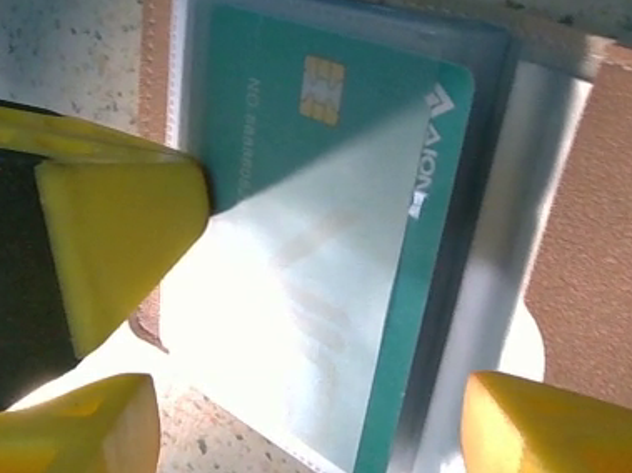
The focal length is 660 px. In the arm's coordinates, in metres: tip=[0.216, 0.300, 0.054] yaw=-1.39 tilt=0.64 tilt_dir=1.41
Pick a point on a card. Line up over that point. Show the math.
Card: at (331, 190)
Going straight down, the gripper lands at: (398, 327)
Error right in the image ≈ -0.014 m
Error up in the image ≈ 0.023 m
Image right, in the arm's axes = (cos(yaw), sin(yaw)) = (cos(-1.39), sin(-1.39)) = (0.180, -0.984)
Image up, in the arm's axes = (-sin(yaw), cos(yaw)) = (0.984, 0.180)
Move = error right × image right + error up × image up = -0.014 × (0.180, -0.984) + 0.023 × (0.984, 0.180) = (0.020, 0.018) m
Target = tip + move = (0.216, 0.300) + (0.020, 0.018) = (0.236, 0.318) m
Distance to move = √(0.020² + 0.018²) = 0.027 m
Lined up to begin with (within 0.02 m)? 0.027 ≥ 0.02, so no
